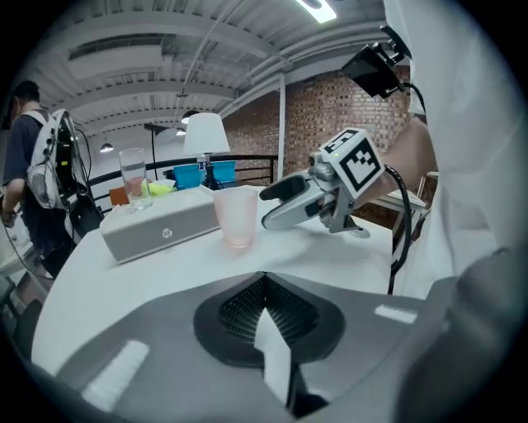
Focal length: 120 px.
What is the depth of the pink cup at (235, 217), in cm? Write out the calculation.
Real size ≈ 6.4 cm
Endpoints: (218, 220), (255, 215)
Size in pixels = sqrt((255 - 218)^2 + (220 - 215)^2) = 37 px
Depth = focal length * real size / size in pixels = 120 * 6.4 / 37 = 20.8 cm
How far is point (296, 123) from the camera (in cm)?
187.7
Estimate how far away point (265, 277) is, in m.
0.097
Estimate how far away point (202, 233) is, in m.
0.257
